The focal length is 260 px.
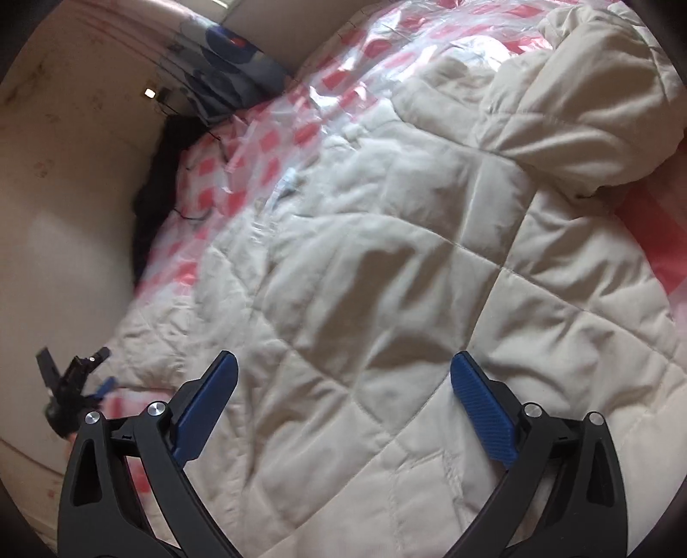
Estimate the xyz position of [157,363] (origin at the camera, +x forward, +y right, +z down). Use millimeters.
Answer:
(355, -322, 147)

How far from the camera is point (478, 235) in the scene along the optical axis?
13.0 centimetres

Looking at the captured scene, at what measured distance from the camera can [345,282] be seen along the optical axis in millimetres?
180

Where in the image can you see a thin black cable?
[186,217]

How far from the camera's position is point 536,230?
10.8cm

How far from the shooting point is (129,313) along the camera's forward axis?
0.49 meters

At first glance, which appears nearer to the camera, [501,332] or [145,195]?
[501,332]

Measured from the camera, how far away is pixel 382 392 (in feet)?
0.44

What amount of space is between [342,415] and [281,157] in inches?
19.77

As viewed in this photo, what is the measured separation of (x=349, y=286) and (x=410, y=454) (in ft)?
0.37

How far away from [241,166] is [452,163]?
53.2cm

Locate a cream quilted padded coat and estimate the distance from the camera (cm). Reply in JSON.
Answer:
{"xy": [386, 266], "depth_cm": 16.3}

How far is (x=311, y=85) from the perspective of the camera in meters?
0.51

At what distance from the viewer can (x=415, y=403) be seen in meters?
0.12

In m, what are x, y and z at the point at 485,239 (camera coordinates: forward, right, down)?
(0.127, 0.077, -0.021)

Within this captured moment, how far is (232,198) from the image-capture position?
0.54 meters

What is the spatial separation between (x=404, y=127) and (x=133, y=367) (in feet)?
1.94

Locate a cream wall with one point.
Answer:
(64, 193)

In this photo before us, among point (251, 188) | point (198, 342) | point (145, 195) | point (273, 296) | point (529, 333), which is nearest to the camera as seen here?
point (529, 333)

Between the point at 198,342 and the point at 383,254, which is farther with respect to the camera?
the point at 198,342
